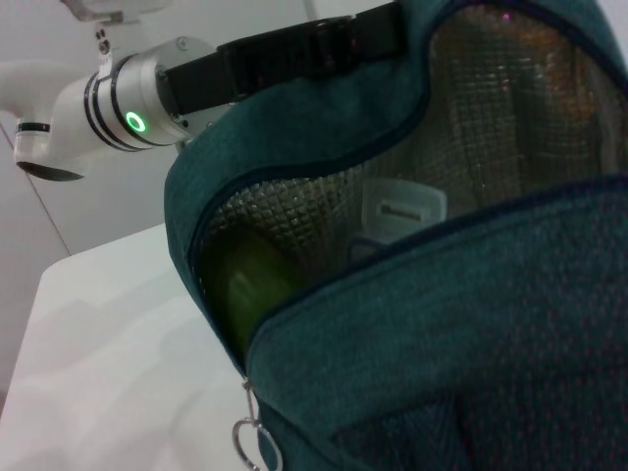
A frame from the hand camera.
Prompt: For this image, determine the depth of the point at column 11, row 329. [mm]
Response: 1375 millimetres

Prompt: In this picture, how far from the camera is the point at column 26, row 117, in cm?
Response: 44 centimetres

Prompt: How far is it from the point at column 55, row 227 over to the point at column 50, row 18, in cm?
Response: 47 centimetres

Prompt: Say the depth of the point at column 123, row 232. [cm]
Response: 131 centimetres

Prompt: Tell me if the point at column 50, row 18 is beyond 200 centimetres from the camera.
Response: no

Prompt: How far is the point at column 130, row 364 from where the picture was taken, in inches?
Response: 19 inches

